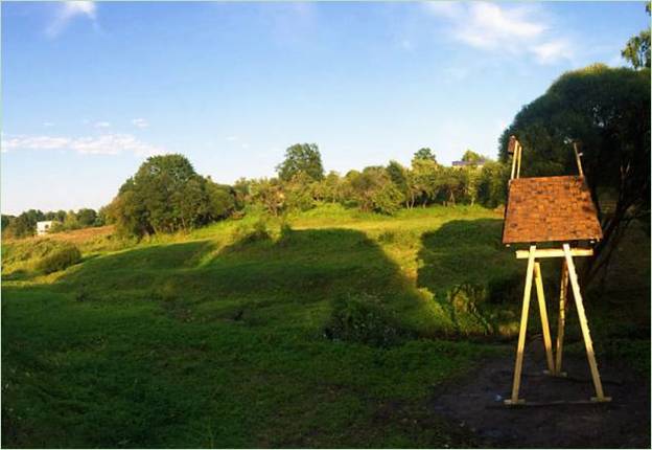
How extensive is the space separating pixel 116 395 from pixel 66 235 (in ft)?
178

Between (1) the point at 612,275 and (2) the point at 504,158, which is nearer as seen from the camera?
(2) the point at 504,158

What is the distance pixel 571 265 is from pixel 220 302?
1477 cm

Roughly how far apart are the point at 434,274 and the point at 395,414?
12002mm

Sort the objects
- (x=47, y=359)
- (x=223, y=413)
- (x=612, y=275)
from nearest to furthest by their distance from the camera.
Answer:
(x=223, y=413) → (x=47, y=359) → (x=612, y=275)

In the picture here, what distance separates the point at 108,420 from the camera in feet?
32.6

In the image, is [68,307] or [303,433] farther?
[68,307]

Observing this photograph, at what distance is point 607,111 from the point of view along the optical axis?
48.5 feet

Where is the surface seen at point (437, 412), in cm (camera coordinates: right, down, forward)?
(194, 328, 1012)

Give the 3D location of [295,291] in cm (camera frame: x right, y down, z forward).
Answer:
(-119, 257, 2245)

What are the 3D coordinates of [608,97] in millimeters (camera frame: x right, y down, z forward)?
(7135, -3205, 14633)

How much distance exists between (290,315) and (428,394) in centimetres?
804

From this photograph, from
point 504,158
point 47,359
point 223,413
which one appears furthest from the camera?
point 504,158

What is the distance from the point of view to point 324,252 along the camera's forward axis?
94.9 ft

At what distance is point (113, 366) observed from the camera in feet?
45.0

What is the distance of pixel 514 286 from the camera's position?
716 inches

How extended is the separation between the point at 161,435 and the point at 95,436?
102cm

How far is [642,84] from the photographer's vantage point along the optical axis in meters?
14.5

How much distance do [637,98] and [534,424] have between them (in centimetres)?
928

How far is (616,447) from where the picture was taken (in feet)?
25.7

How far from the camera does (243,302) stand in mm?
21125

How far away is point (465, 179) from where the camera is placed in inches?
1751

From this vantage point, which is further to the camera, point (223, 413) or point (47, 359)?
point (47, 359)
